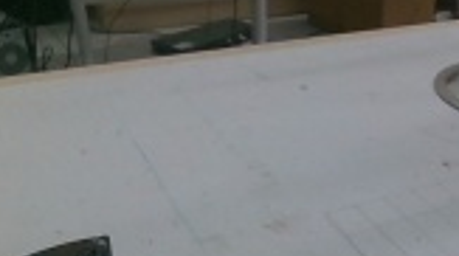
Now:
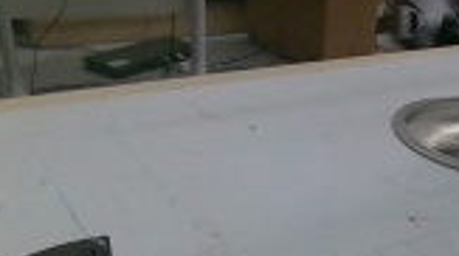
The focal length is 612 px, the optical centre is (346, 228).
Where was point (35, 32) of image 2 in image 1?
[106, 17]
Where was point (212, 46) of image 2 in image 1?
[273, 26]
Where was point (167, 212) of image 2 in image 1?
[225, 156]
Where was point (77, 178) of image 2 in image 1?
[148, 129]
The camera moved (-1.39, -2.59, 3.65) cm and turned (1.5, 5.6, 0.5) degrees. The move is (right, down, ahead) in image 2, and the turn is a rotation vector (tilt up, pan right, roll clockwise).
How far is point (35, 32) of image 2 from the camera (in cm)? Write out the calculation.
Match in image 1: (106, 17)
Lens distortion: small
Without the rotation = (106, 17) rotated by (-1.5, -5.6, -0.5) degrees = (35, 28)
Parallax in y = 28 - 32 = -4 px, too small to triangulate
Depth: about 224.3 cm
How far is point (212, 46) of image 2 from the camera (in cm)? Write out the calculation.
Match in image 1: (273, 26)
Lens distortion: small
Without the rotation = (273, 26) rotated by (-1.5, -5.6, -0.5) degrees = (211, 41)
Parallax in y = 41 - 46 = -5 px, too small to triangulate
Depth: about 255.2 cm
